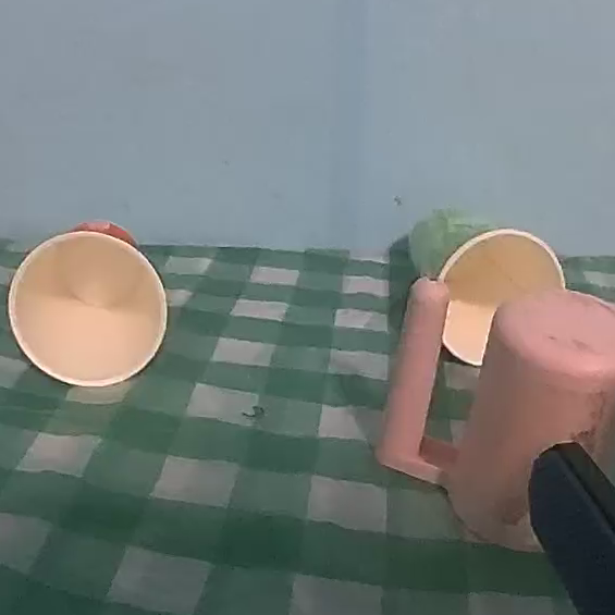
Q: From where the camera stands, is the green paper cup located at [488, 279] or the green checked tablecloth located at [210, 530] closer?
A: the green checked tablecloth
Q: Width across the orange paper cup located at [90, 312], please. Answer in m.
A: 0.090 metres
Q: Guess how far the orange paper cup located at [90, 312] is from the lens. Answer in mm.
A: 395 millimetres
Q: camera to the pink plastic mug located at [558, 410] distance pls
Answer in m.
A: 0.224 metres
